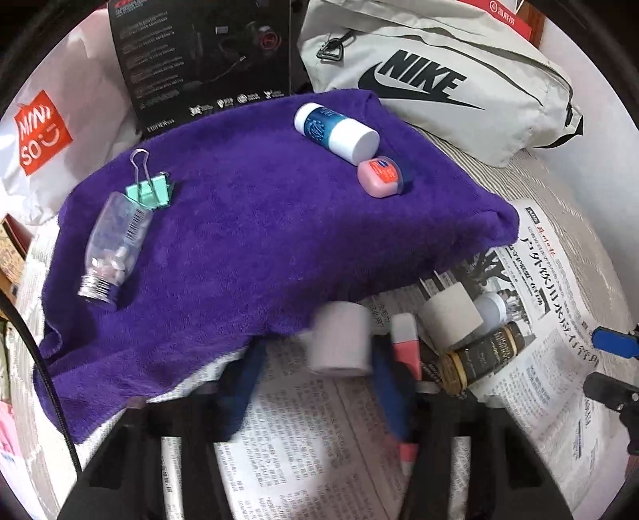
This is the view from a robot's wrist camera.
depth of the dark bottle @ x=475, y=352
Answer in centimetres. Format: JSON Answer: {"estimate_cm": 11.0}
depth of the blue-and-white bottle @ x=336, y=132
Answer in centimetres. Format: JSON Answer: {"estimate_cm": 17.3}
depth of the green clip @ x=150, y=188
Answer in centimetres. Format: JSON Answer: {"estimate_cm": 15.9}
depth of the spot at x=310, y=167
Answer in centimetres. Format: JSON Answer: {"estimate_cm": 19.0}
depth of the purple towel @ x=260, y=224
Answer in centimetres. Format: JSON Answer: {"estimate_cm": 16.1}
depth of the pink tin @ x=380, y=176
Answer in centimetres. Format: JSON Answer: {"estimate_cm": 16.2}
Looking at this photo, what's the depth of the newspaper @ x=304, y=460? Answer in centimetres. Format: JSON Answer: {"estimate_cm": 10.0}
